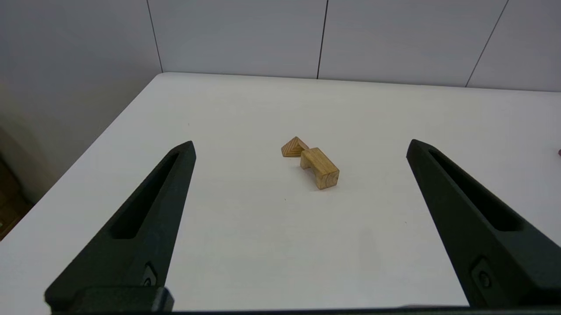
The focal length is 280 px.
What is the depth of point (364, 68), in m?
0.711
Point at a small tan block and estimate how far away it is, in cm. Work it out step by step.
Pixel: (314, 160)
Edges: (305, 150), (333, 185)
Apparent span = √((333 − 305)² + (185 − 150)²) = 45 px
Physical span ≈ 6.8 cm
Distance from the camera = focal length × physical span / apparent span = 280 × 6.8 / 45 = 42.3 cm
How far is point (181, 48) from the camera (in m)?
0.680
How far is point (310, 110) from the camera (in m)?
0.592
